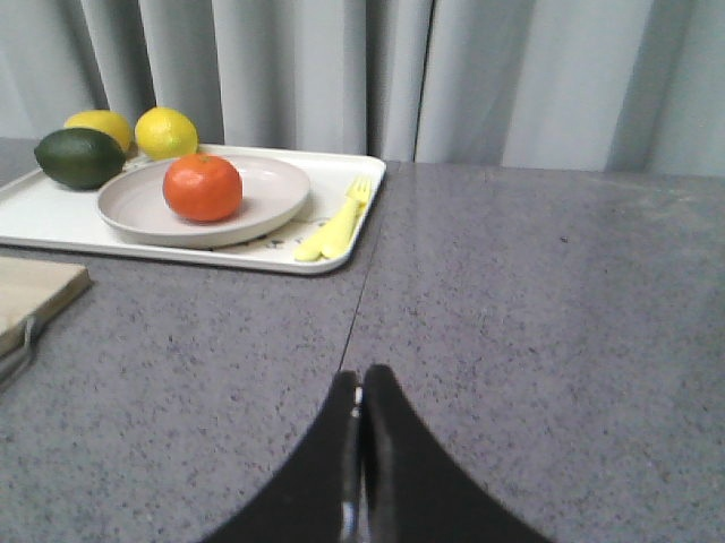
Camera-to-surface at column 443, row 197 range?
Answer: Approx. 59.4 cm
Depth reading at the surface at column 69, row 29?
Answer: Approx. 70.0 cm
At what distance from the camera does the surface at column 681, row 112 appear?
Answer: Approx. 63.4 cm
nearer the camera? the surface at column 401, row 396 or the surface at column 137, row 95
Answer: The surface at column 401, row 396
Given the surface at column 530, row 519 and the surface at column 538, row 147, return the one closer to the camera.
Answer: The surface at column 530, row 519
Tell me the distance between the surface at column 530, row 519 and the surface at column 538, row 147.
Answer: Approx. 50.4 cm
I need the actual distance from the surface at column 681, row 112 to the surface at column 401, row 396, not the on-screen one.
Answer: Approx. 67.0 cm
